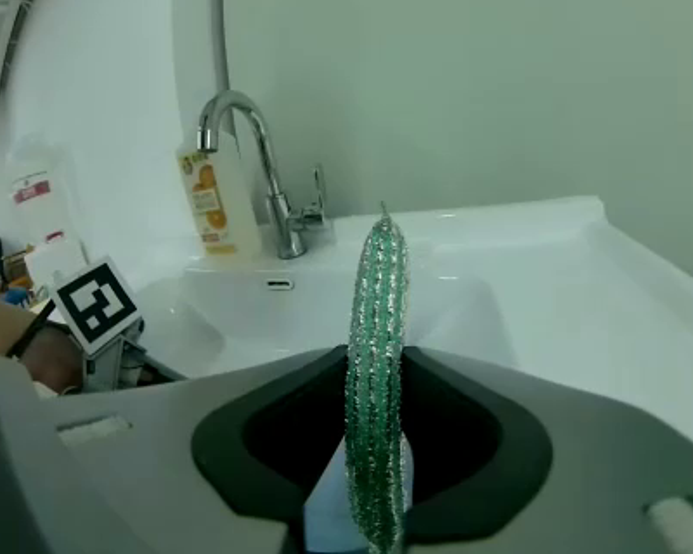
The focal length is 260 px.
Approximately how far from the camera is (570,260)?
9.83 inches

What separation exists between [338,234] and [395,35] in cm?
39.8

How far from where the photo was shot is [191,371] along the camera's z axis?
436mm

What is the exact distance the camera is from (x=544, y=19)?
0.802 ft

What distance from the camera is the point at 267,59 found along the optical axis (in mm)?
455

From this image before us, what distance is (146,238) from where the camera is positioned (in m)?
0.680

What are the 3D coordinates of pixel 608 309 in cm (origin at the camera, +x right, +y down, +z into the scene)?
(22.8, 4.1, 16.9)

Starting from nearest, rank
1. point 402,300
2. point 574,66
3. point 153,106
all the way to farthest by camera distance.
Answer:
point 402,300
point 574,66
point 153,106

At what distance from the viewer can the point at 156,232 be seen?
25.52 inches

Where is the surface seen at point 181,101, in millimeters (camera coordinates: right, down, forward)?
(-376, -358, 450)

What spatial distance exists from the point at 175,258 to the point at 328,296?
15.86 inches

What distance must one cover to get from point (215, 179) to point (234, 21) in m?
0.451

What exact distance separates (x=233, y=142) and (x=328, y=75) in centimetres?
24.3

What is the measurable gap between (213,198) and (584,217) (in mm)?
584

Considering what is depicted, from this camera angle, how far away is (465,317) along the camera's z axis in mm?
297

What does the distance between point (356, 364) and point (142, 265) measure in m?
0.675

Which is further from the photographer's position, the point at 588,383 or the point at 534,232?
the point at 534,232

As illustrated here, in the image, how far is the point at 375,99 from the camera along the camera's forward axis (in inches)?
16.83

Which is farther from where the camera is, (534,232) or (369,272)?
(534,232)

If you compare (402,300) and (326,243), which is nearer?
(402,300)

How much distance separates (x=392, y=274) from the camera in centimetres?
10.4

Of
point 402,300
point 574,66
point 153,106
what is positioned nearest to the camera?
point 402,300

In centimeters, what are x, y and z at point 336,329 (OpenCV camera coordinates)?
(-1.5, 7.8, 39.3)
